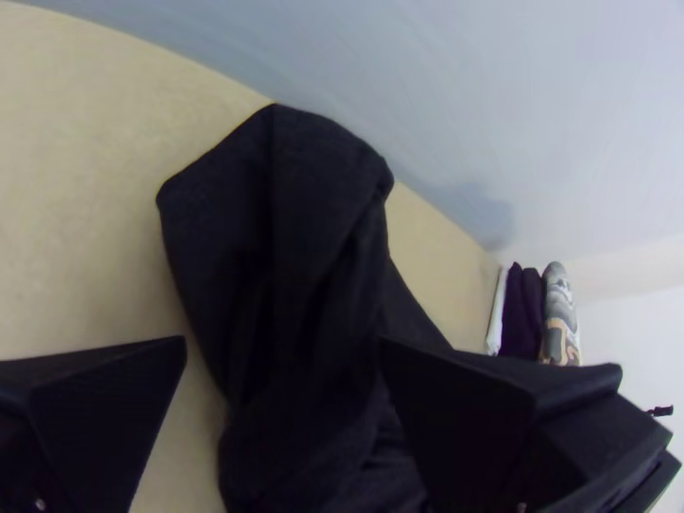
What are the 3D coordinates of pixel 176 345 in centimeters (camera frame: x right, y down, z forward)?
(-5.1, 2.8, 9.0)

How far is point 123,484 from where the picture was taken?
53 millimetres

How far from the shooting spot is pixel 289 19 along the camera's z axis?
0.263 m

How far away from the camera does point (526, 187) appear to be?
0.543 metres

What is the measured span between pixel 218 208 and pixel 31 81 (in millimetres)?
140

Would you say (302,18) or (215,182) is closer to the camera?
(215,182)

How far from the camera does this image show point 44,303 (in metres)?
0.100

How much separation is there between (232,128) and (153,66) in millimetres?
70

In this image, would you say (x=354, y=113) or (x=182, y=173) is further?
(x=354, y=113)

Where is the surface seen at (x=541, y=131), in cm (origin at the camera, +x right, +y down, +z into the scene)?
(30.3, -18.0, 39.5)

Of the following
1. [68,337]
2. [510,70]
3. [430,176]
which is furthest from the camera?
[430,176]

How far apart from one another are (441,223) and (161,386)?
0.370m

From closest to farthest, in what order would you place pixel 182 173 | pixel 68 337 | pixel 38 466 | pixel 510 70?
pixel 38 466, pixel 68 337, pixel 182 173, pixel 510 70

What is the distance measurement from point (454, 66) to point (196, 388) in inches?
15.46

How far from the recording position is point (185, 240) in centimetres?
13.7

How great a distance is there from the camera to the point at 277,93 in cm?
36.2

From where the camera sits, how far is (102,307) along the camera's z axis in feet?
0.401

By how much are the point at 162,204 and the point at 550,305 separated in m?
0.522

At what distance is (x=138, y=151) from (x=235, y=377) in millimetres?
131

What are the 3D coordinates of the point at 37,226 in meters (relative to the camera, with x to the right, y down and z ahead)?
(-0.139, -0.015, 0.102)

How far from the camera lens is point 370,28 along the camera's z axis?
27.6 centimetres

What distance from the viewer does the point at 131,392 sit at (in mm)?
62

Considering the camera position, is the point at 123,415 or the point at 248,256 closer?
the point at 123,415
